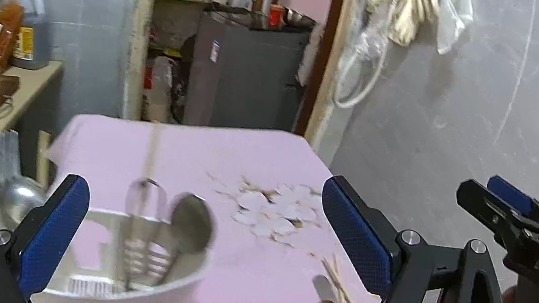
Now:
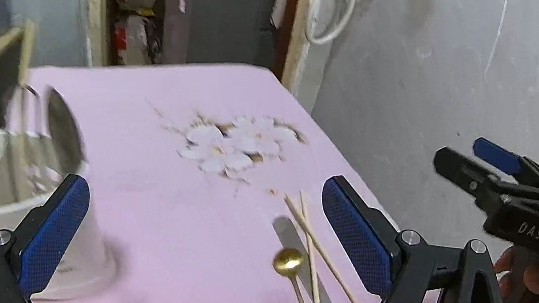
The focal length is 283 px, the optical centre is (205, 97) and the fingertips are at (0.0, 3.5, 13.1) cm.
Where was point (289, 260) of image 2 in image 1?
out of view
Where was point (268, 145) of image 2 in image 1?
[306, 212]
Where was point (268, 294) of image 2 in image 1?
out of view
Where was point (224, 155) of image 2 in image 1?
[270, 220]
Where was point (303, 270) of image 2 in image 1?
out of view
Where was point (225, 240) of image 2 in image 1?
[276, 295]
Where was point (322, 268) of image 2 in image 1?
out of view
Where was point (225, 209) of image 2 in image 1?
[274, 268]
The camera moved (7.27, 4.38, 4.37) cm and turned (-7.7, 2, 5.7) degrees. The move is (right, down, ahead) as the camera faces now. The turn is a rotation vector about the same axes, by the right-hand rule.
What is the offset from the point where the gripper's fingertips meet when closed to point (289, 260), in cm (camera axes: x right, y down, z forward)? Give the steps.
In image 1: out of view, so can't triangulate
Depth by eye ≈ 21.9 cm
Right of the camera ≈ 7.6 cm
Down from the camera ≈ 14.9 cm
Offset = (right, down, depth) − fingertips = (7.6, 14.9, 21.9) − (0.0, 3.5, 13.1) = (7.6, 11.4, 8.8) cm
Between the fingers? no
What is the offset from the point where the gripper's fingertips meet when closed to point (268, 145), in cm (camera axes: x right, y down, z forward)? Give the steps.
In image 1: (306, 212)
Lens distortion: too large to triangulate
Depth by eye ≈ 38.1 cm
Right of the camera ≈ 8.7 cm
Down from the camera ≈ 6.6 cm
Offset = (right, down, depth) − fingertips = (8.7, 6.6, 38.1) − (0.0, 3.5, 13.1) = (8.7, 3.1, 25.0) cm
Between the fingers? no
